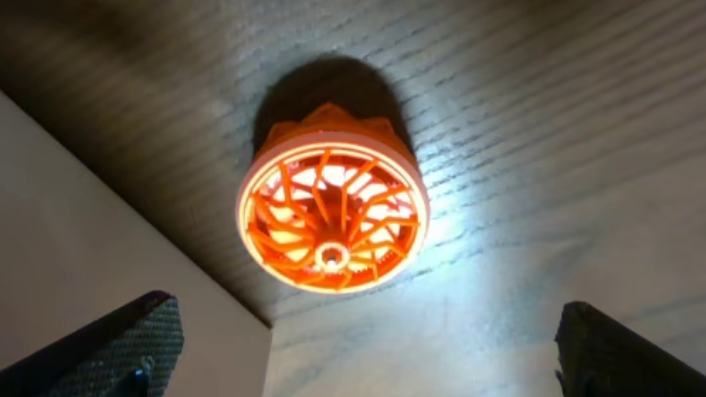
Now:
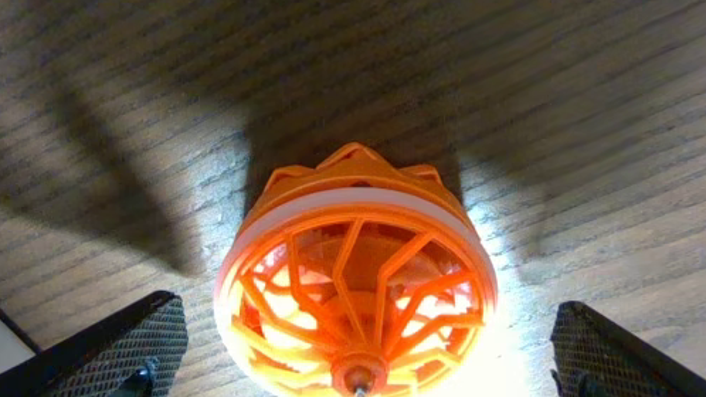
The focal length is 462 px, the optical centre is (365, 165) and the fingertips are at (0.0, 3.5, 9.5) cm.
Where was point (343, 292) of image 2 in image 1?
[320, 204]
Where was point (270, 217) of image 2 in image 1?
[269, 155]
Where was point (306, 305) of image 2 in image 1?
[297, 212]
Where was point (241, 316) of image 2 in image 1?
[254, 222]
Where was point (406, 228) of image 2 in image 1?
[359, 158]
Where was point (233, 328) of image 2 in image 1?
[249, 230]
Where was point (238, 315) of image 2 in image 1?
[252, 222]
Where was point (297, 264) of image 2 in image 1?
[289, 185]
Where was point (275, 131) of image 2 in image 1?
[272, 98]
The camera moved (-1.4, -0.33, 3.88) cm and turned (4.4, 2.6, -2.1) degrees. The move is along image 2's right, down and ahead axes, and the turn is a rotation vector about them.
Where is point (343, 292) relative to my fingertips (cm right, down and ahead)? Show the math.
In image 1: (320, 204)
Lens distortion: small
Corrected for the turn = (320, 204) rotated by (-4.4, -2.6, 2.1) degrees = (296, 238)
Disparity in y = 238 - 292 = -54 px
Pixels from centre = 238 - 165 = 73 px
Depth = (focal length · move down - pixels from centre · move ahead) / disparity = (462 · (-0.33) - 73 · 3.88) / (-54) = (-152.46 - 283.24) / (-54) = -435.7 / (-54) = 8.1 cm
Right of the camera = (x - centre x) · depth / focal length = (343 - 365) · 8.1 / 462 = -0.4 cm
Down from the camera = (y - centre y) · depth / focal length = (292 - 165) · 8.1 / 462 = 2.2 cm
From the fingertips = (right, down, depth) - fingertips = (-0.4, 2.2, 8.1) - (0.0, 3.5, 9.5) = (-0.4, -1.3, -1.4) cm
Between the fingers? maybe
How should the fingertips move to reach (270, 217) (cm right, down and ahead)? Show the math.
In image 1: (269, 155)
Lens distortion: small
Corrected for the turn = (269, 155) rotated by (-4.4, -2.6, 2.1) degrees = (247, 187)
Disparity in y = 187 - 217 = -30 px
Pixels from centre = 187 - 165 = 22 px
Depth = (focal length · move down - pixels from centre · move ahead) / disparity = (462 · (-0.33) - 22 · 3.88) / (-30) = (-152.46 - 85.36) / (-30) = -237.82 / (-30) = 7.9 cm
Right of the camera = (x - centre x) · depth / focal length = (270 - 365) · 7.9 / 462 = -1.6 cm
Down from the camera = (y - centre y) · depth / focal length = (217 - 165) · 7.9 / 462 = 0.9 cm
From the fingertips = (right, down, depth) - fingertips = (-1.6, 0.9, 7.9) - (0.0, 3.5, 9.5) = (-1.6, -2.6, -1.6) cm
Between the fingers? no
